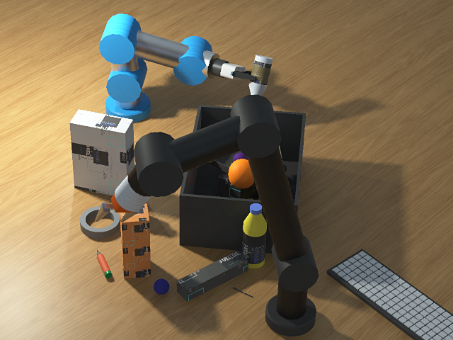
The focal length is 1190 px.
Operator: Check whether the distance from the camera to the surface at [148, 25] exceeds 30 ft. Answer yes or no.
Robot: No
Operator: what depth is the box at [212, 275] at
(in feet)
Robot: 9.8
Operator: What's the camera depth reading for the marker at [104, 265]? (in feet)
Robot: 9.9
Operator: What is the distance between the camera and the bottle at [260, 74]? (in feet)
Robot: 11.2
Operator: Is the surface at [248, 313] further away from the camera than the surface at [141, 76]? Answer yes or no.
Robot: No
Operator: What's the depth to the surface at [330, 30]? (in feet)
Robot: 13.0
Operator: Compute the depth of the surface at [278, 114] in camera coordinates. (in feet)
Robot: 10.8
